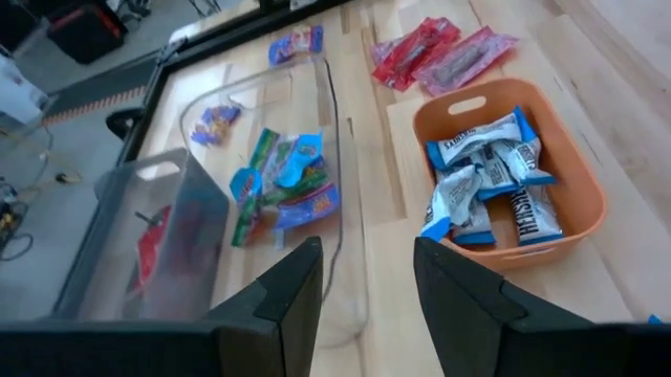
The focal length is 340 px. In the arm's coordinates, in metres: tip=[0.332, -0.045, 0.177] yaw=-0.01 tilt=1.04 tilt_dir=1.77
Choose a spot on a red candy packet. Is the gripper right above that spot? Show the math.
Red candy packet: at (402, 53)
Spot straight below the gripper: (435, 362)
Gap right in the picture ~ 0.021 m (measured in the arm's xy plane; from this camera angle, the point appears left of the landing spot)
Gap up in the picture ~ 0.349 m
Picture right, in the arm's axes = (cos(yaw), sin(yaw)) = (cos(-0.01), sin(-0.01)) = (1.000, -0.010)
Picture up, in the arm's axes = (-sin(yaw), cos(yaw)) = (0.010, 1.000)
Move = gap right * picture right + gap up * picture up = 0.021 * (1.000, -0.010) + 0.349 * (0.010, 1.000) = (0.024, 0.349) m
Goal = tip + move = (0.332, -0.045) + (0.024, 0.349) = (0.356, 0.304) m
Distance to move = sqrt(0.024**2 + 0.349**2) = 0.350 m
Lined up (within 0.02 m)? 0.350 >= 0.02, so no
